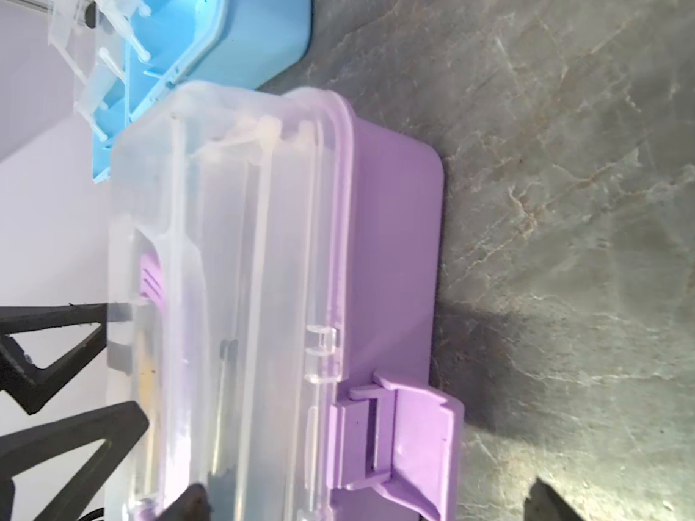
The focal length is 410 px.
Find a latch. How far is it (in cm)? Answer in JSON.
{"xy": [395, 426], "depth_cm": 17.9}
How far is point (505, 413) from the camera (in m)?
0.186
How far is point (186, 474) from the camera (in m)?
0.155
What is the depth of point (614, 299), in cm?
15.2
